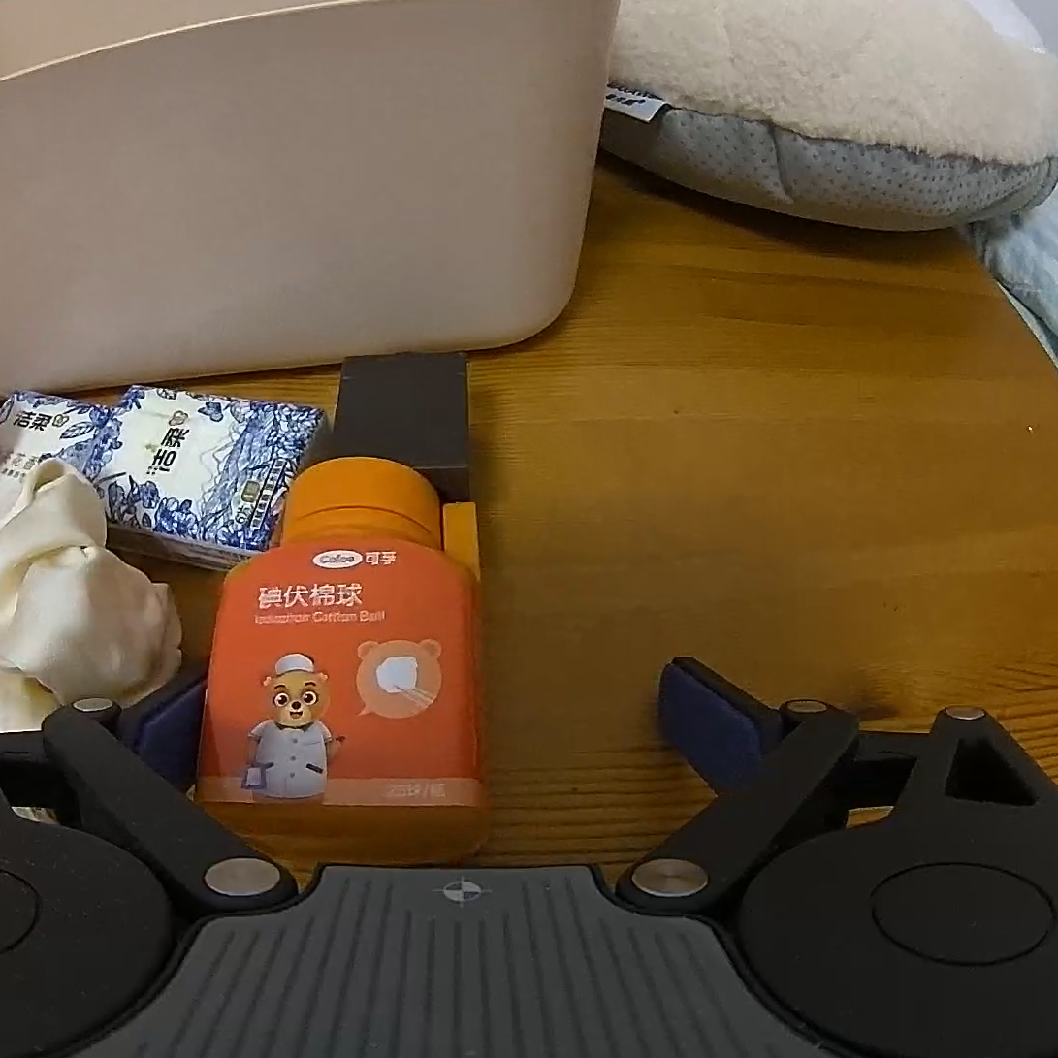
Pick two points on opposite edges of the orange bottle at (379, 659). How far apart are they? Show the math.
Actual size ~ 4.7 cm
Edges: (212, 659), (479, 659)
Size in pixels = 479 - 212 = 267 px
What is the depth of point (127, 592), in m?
0.138
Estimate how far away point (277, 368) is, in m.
0.215
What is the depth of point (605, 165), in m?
0.306
